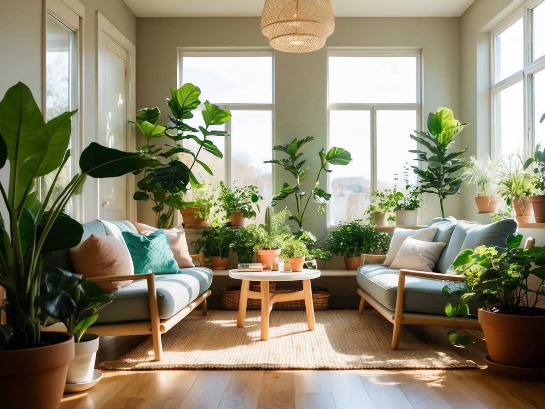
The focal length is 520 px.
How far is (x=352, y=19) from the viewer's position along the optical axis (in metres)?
5.87

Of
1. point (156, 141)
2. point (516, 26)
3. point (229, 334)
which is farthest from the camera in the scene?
point (156, 141)

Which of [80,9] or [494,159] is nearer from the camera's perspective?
[80,9]

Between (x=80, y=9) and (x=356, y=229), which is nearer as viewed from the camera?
(x=80, y=9)

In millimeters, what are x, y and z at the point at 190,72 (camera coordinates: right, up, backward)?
(-953, 1541, -6049)

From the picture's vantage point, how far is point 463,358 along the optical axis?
330 cm

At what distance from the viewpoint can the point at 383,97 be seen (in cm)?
599

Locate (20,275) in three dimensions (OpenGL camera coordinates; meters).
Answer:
(-1.06, -0.30, -2.19)

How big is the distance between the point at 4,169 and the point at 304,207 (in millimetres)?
3203

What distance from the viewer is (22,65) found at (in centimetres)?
353

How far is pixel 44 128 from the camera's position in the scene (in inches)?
82.3

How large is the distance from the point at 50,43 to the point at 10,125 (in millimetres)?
2349

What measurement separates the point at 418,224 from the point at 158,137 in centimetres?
308

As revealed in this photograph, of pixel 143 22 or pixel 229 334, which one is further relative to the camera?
pixel 143 22

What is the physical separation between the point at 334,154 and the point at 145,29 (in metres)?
2.61

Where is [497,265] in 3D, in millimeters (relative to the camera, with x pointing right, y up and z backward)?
(1293, -349, -2972)

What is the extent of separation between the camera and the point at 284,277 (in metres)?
3.94

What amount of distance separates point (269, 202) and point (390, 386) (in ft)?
11.2

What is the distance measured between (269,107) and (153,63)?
1412 millimetres

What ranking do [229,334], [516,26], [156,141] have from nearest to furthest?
[229,334] < [516,26] < [156,141]

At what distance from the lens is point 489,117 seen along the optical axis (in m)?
5.41

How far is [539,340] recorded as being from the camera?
283 centimetres

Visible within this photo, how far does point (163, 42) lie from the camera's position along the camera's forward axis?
592 cm
